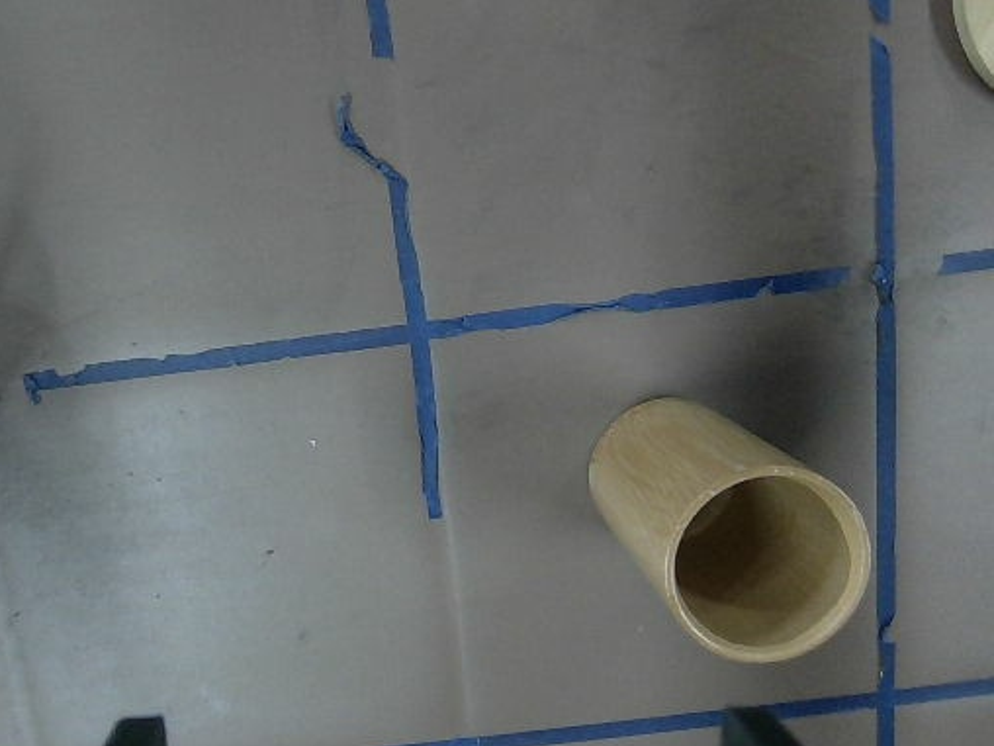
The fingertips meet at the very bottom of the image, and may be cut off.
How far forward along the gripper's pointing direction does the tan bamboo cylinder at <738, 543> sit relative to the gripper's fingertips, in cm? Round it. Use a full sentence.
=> Projected onto the approach axis, the distance from the fingertips to the tan bamboo cylinder at <738, 543> comes to 28 cm.
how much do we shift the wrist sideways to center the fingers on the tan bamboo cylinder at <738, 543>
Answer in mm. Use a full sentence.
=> The lateral move that lines the hand up with the tan bamboo cylinder at <738, 543> is 168 mm right.
